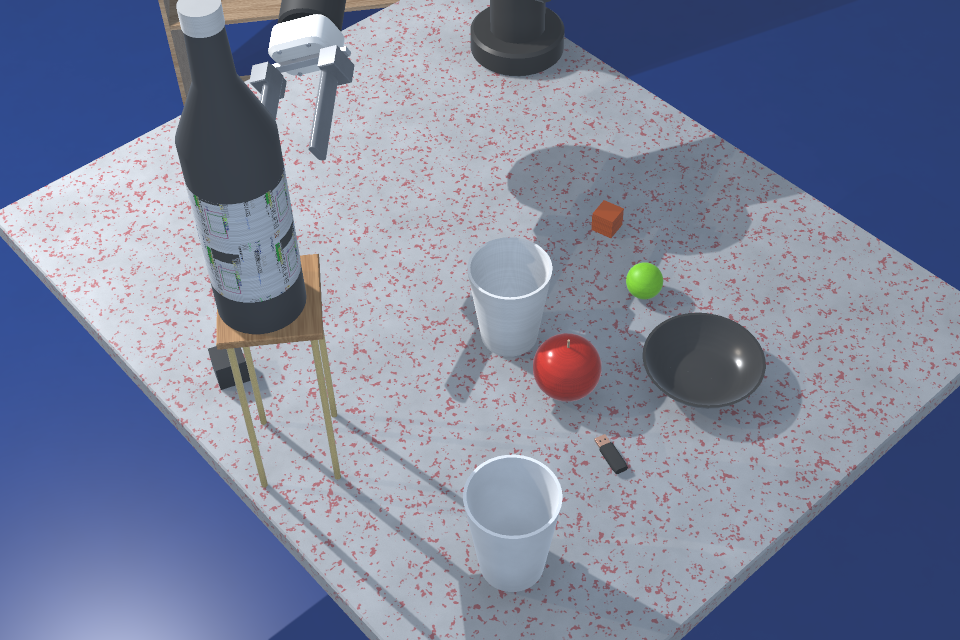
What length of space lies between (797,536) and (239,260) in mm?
1197

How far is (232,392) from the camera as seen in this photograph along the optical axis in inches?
51.72

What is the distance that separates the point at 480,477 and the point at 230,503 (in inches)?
37.39

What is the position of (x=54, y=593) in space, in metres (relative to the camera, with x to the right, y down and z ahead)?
(-0.623, 0.400, 1.879)

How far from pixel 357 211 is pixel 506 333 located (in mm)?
283

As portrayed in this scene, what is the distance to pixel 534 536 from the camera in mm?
1072

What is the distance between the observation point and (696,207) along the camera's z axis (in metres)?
1.481

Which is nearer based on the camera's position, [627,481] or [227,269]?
[227,269]

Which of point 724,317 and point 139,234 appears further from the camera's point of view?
point 139,234

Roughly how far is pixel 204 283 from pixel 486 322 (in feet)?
1.089

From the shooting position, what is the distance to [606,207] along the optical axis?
4.744 ft

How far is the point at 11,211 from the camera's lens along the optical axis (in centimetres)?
149.2

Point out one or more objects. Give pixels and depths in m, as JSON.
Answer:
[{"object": "cup", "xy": [509, 277], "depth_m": 1.340}]

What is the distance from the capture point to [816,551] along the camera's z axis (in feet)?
6.261

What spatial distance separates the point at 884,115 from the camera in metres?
2.551

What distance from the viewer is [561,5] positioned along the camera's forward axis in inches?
110.40

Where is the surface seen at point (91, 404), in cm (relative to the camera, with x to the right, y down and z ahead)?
(-63.7, 13.9, 210.5)

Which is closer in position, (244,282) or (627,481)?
(244,282)
